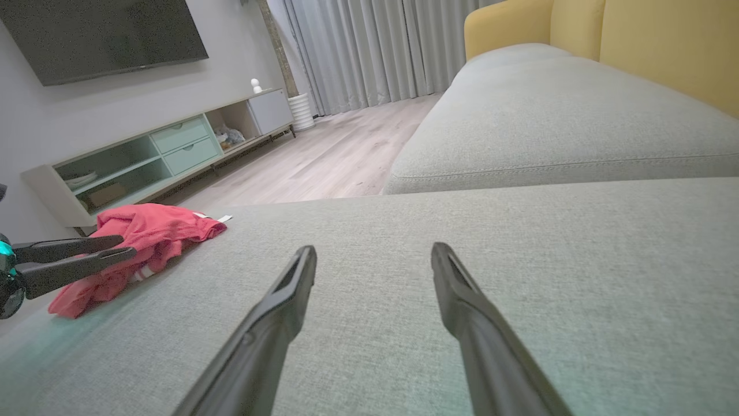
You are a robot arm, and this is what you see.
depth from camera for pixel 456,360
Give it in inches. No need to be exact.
The camera is 5 in from pixel 456,360.

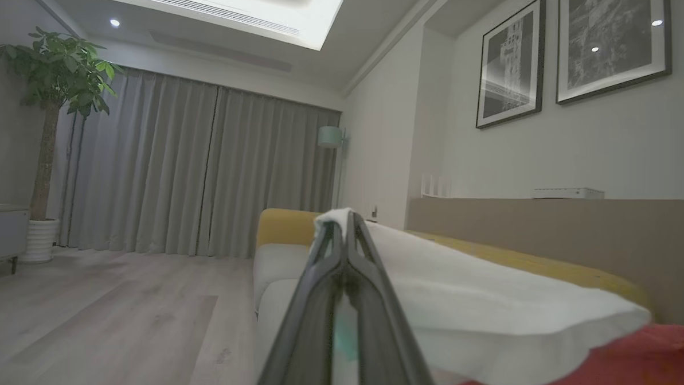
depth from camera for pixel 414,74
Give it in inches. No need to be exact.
The camera is 80 in from pixel 414,74.

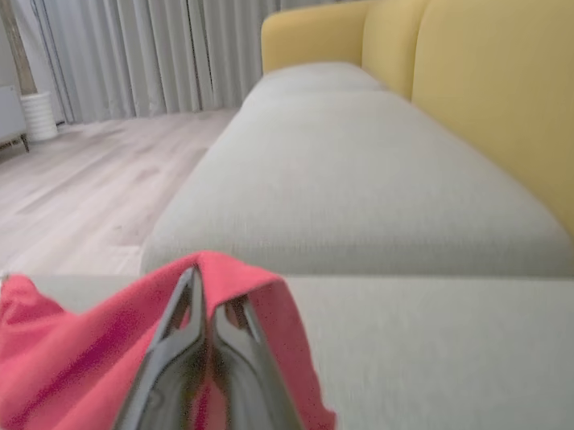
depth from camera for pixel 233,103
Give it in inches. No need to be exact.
The camera is 138 in from pixel 233,103.

